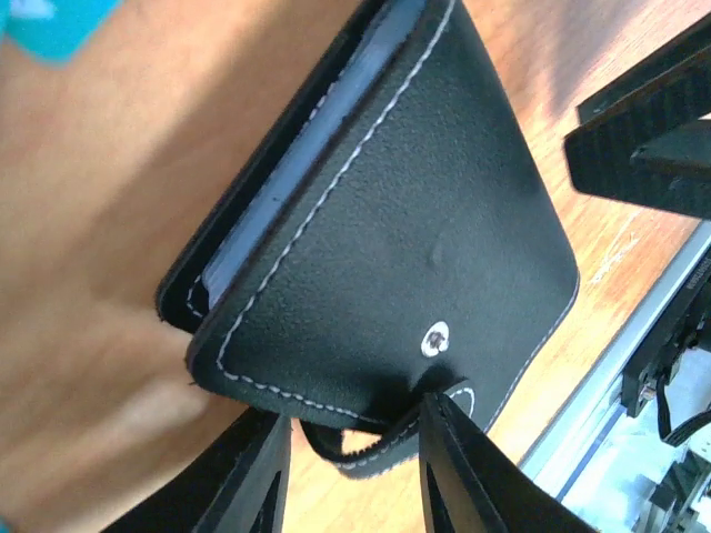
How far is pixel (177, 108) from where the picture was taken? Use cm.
6.4 cm, roughly.
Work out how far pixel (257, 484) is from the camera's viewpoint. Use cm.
Depth: 7.3 cm.
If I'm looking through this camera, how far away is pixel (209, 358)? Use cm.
About 6.2 cm from the camera.
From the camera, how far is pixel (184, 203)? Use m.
Depth: 0.070 m.
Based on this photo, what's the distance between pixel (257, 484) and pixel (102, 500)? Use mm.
I'd say 31 mm.
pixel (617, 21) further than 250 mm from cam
no
